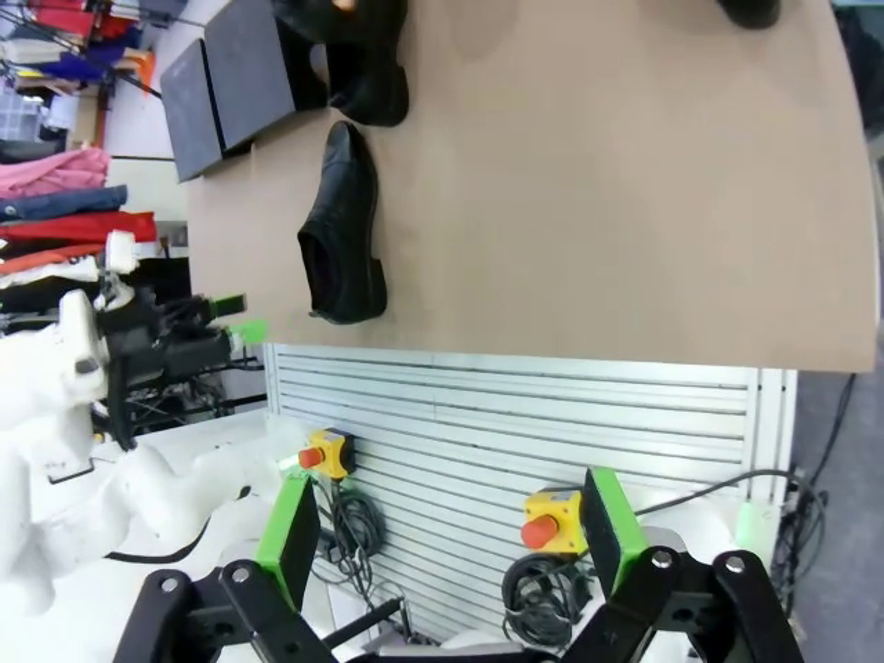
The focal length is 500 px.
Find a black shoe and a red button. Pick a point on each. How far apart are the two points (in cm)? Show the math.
Black shoe: at (348, 286), depth ≈ 59.4 cm
Red button: at (539, 531), depth ≈ 59.3 cm
Gap across the image ≈ 38.5 cm
Depth gap = 59.4 − 59.3 = 0.1 cm
Straight-line distance = √(gap across the image² + depth gap²) = √(38.5² + 0.1²) = 38.5 cm
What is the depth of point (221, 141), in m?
0.77
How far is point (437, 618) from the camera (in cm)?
88.2
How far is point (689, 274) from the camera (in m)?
0.41
